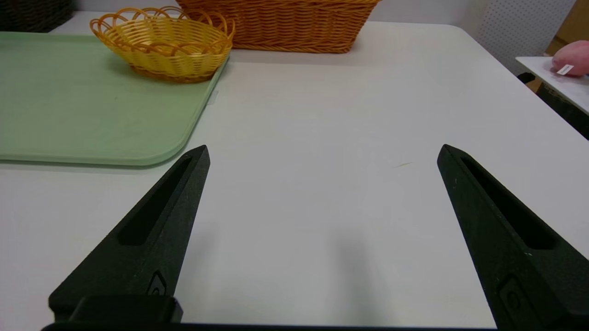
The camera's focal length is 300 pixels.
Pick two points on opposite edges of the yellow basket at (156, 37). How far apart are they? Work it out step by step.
Actual size ≈ 15.3 cm
Edges: (96, 35), (230, 50)
Size in pixels = √((230 - 96)² + (50 - 35)²) = 135 px
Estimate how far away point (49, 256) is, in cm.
19.4
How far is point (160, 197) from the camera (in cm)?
8.8
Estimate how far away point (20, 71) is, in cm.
37.2
